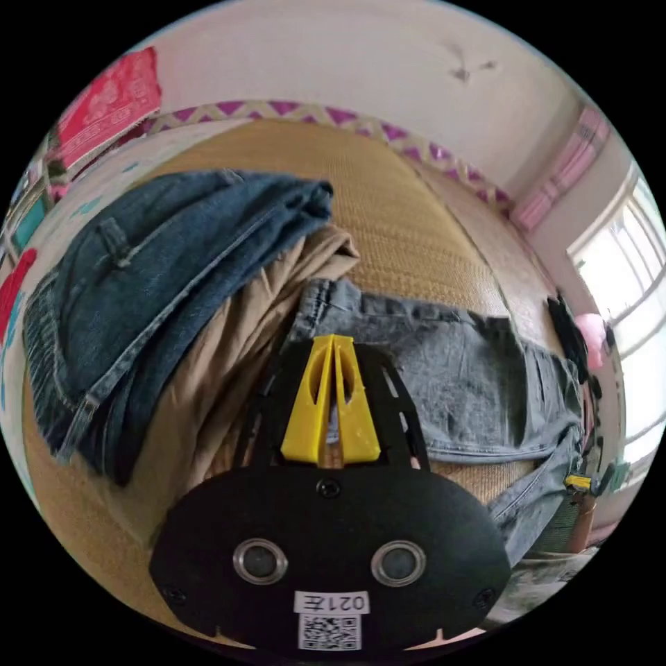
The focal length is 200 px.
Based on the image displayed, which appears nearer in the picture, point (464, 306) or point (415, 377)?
point (415, 377)

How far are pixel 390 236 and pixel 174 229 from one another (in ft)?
1.109

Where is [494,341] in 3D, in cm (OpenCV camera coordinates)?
(28.2, 0.6, 27.8)

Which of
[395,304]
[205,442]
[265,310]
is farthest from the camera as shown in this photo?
[395,304]

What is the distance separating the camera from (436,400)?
7.97 inches

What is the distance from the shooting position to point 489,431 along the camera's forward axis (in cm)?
20.4

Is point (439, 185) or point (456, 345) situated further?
point (439, 185)

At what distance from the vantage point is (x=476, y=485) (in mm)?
171

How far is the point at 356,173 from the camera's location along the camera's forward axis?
1.536 feet

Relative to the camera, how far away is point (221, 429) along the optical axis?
13.2cm

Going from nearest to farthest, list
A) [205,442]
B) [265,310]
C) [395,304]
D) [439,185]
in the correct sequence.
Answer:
[205,442]
[265,310]
[395,304]
[439,185]

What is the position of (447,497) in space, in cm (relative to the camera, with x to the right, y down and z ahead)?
(3.3, 4.7, 4.1)

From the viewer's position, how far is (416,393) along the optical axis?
7.83 inches

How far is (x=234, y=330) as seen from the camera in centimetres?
14.8

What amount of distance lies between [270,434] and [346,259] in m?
0.235

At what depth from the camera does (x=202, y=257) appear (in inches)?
5.16

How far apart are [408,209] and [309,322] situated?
1.509 feet

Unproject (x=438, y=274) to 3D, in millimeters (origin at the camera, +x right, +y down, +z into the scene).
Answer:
(193, -118, 324)

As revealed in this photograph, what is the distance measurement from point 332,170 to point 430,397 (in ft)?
1.995

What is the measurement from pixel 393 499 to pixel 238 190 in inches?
10.53

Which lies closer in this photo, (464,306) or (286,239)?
(286,239)

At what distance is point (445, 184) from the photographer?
86.6 cm

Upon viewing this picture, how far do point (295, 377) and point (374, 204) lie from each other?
1.486ft
